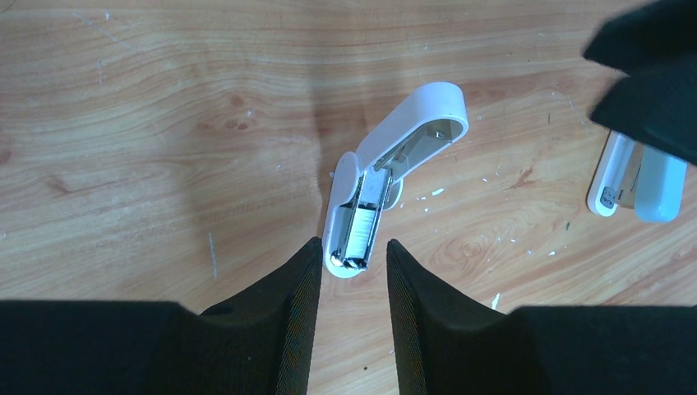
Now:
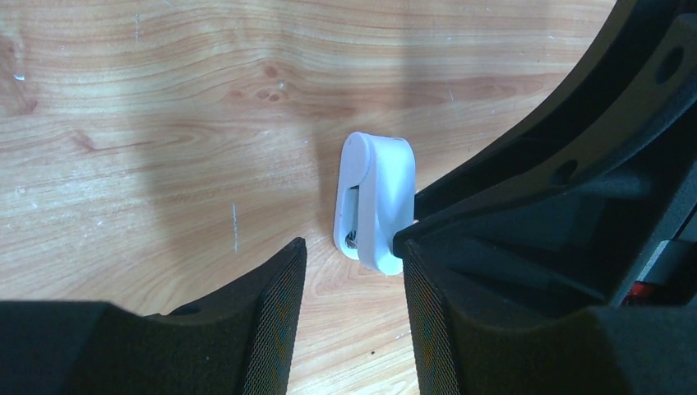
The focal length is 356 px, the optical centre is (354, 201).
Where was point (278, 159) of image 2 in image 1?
[251, 185]
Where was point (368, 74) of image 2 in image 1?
[340, 93]
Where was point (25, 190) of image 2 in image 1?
[6, 234]
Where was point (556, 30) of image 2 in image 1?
[546, 26]
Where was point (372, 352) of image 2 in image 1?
[365, 368]
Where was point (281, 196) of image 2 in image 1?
[257, 221]
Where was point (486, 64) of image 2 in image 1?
[469, 70]
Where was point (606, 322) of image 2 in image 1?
on the gripper
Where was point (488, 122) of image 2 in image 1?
[476, 128]
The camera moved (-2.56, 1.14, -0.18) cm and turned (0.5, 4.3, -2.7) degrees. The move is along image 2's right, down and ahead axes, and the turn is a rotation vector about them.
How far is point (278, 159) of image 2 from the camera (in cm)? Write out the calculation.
In image 1: (251, 185)
Lens distortion: small
Without the rotation = (251, 185) rotated by (-0.5, -4.3, 2.7) degrees = (222, 182)
Disparity in x = 222 − 278 = -56 px
Pixels from centre = 222 − 354 = -132 px
Depth = (focal length × move right − pixels from centre × move ahead) ÷ disparity = (356 × (-2.56) − (-132) × (-0.18)) ÷ (-56) = (-911.36 − 23.76) ÷ (-56) = -935.12 ÷ (-56) = 16.7 cm
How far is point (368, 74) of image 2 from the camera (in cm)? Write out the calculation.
In image 1: (340, 93)
Lens distortion: small
Without the rotation = (340, 93) rotated by (-0.5, -4.3, 2.7) degrees = (318, 95)
Disparity in x = 318 − 368 = -50 px
Pixels from centre = 318 − 354 = -36 px
Depth = (focal length × move right − pixels from centre × move ahead) ÷ disparity = (356 × (-2.56) − (-36) × (-0.18)) ÷ (-50) = (-911.36 − 6.48) ÷ (-50) = -917.84 ÷ (-50) = 18.4 cm
